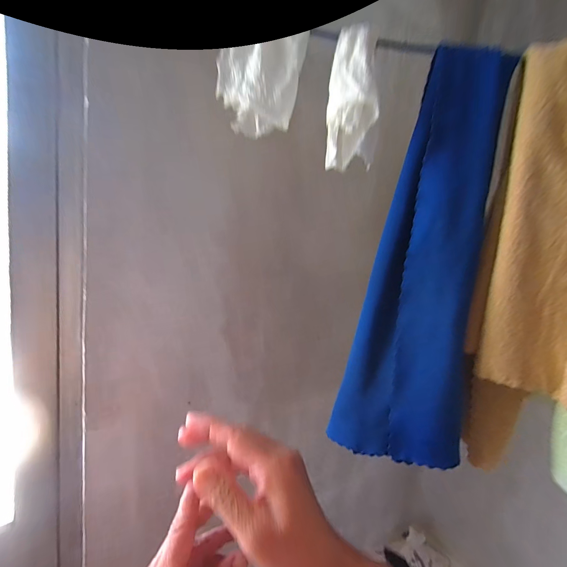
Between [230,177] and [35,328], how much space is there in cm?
33.5

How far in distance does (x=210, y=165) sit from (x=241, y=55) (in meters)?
0.126

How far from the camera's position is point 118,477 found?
0.404 m

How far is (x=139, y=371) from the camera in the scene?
38.9cm

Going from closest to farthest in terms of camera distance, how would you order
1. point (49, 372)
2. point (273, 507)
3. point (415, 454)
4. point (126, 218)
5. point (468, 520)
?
point (273, 507), point (415, 454), point (126, 218), point (49, 372), point (468, 520)

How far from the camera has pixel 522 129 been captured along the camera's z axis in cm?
25.9

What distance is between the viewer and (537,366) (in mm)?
274

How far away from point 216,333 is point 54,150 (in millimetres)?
321

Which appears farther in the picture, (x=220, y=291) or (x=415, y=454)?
(x=220, y=291)

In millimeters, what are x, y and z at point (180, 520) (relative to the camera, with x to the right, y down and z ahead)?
(-85, 195, 245)

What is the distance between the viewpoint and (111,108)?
325mm

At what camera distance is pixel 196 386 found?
43.7 cm

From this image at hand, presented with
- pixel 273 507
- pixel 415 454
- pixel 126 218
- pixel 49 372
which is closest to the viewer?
pixel 273 507

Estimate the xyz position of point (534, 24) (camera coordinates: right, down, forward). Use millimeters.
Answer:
(473, -488, 562)

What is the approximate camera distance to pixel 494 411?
319 mm

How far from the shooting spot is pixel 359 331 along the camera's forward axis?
32.2cm

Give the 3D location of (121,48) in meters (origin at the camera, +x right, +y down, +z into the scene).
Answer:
(-0.170, -0.247, 0.314)

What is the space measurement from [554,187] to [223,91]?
12.99 inches

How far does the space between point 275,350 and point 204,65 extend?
41.1cm

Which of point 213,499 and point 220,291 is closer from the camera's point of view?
point 213,499

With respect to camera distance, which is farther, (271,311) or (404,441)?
(271,311)

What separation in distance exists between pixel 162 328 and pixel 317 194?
304mm

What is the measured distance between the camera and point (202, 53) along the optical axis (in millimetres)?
353
